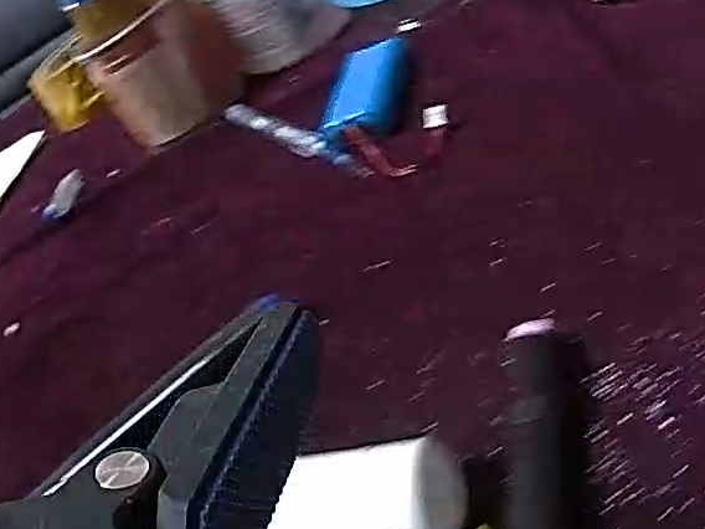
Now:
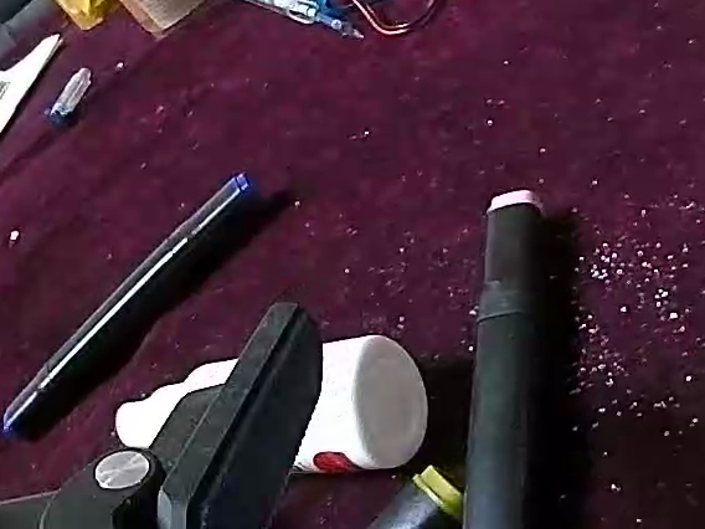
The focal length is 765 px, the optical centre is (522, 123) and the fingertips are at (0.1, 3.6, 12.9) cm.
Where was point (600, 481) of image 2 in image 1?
out of view
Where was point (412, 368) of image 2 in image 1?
[454, 461]
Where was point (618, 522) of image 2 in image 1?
out of view
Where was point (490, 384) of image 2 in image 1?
[520, 474]
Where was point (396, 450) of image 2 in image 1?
out of view
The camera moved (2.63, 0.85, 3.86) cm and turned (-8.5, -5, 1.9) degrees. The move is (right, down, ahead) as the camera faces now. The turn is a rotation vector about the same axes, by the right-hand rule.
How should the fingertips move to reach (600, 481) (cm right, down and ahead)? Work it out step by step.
Same point in image 1: out of view, so can't triangulate
Estimated depth ≈ 14.2 cm
Right of the camera ≈ 1.6 cm
Down from the camera ≈ 7.2 cm
Offset = (right, down, depth) - fingertips = (1.6, 7.2, 14.2) - (0.1, 3.6, 12.9) = (1.5, 3.6, 1.3) cm
Between the fingers? no
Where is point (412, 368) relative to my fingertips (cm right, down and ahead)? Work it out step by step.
Same point in image 1: (454, 461)
Lens distortion: large, but it has little effect on this depth
Without the rotation = (454, 461) rotated by (8.5, 5, -1.9) degrees = (532, 333)
Shift in x = 532 - 412 = 120 px
Pixels from centre = 532 - 522 = 10 px
Depth = (focal length · move right - pixels from centre · move ahead) / shift = (765 · 2.63 - 10 · 3.86) / 120 = (2011.95 - 38.6) / 120 = 1973.35 / 120 = 16.4 cm
Right of the camera ≈ -2.5 cm
Down from the camera ≈ 5.5 cm
Offset = (right, down, depth) - fingertips = (-2.5, 5.5, 16.4) - (0.1, 3.6, 12.9) = (-2.6, 1.9, 3.5) cm
Between the fingers? no
